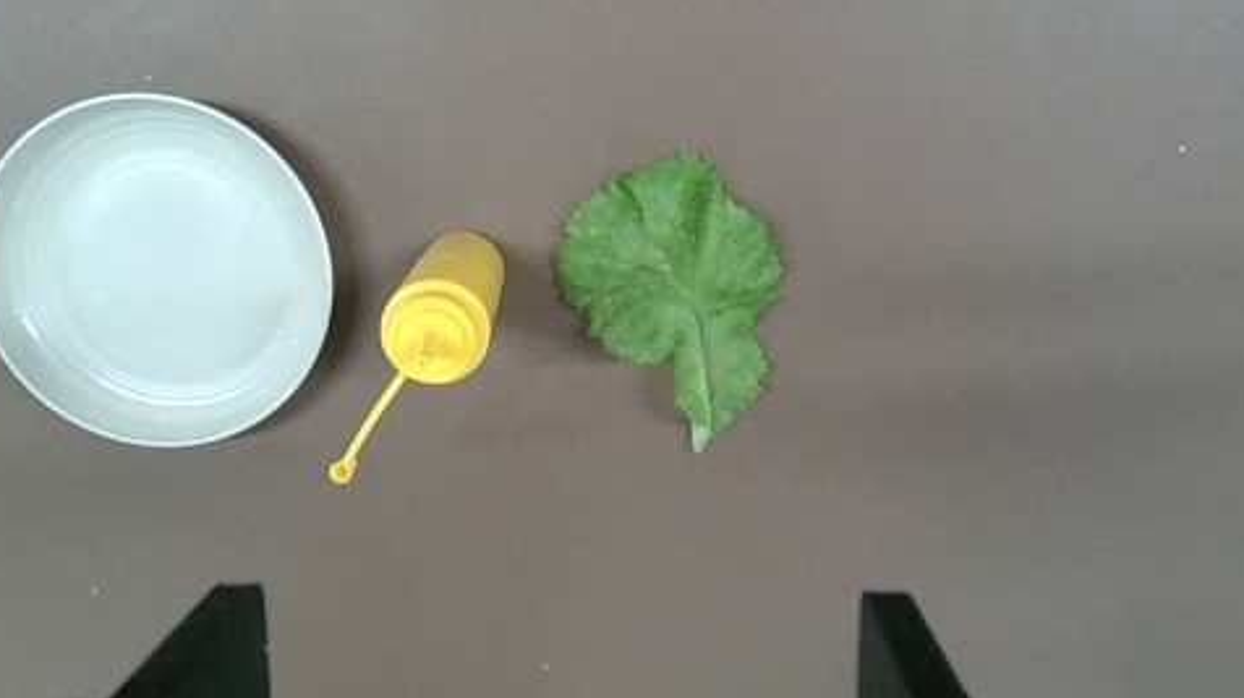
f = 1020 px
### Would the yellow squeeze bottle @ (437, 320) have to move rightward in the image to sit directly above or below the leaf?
yes

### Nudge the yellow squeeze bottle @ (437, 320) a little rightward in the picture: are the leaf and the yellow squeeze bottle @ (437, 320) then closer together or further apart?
closer together

